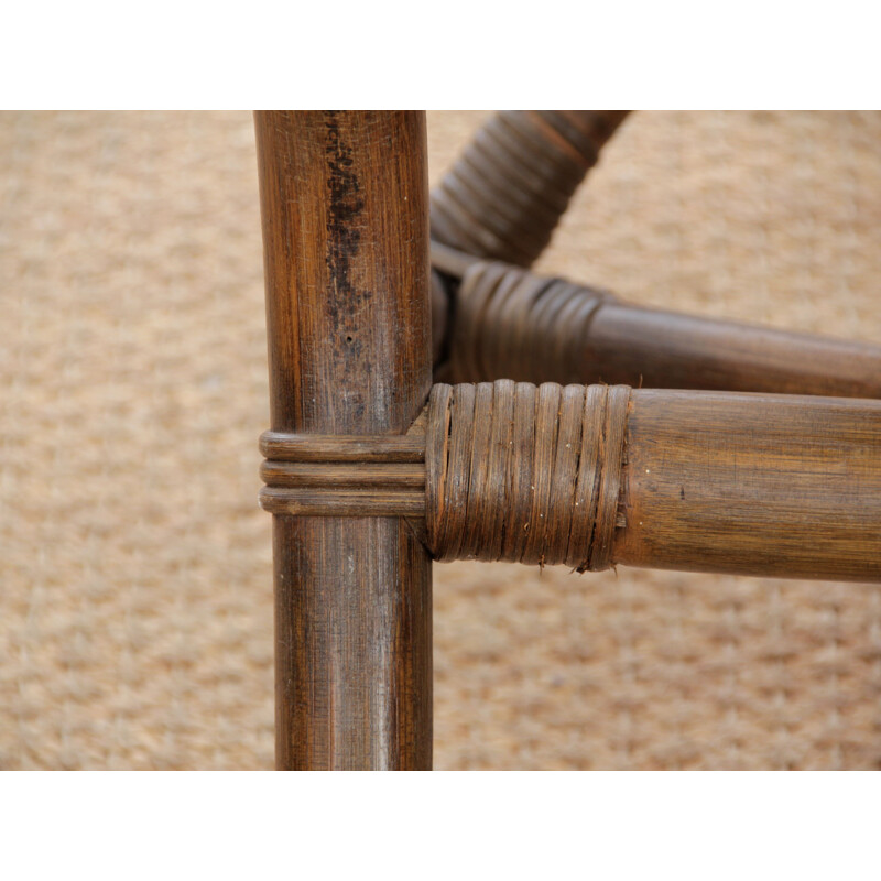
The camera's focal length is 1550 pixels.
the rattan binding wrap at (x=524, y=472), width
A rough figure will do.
Probably around 40mm.
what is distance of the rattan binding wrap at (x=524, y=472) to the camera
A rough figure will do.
317mm from the camera.
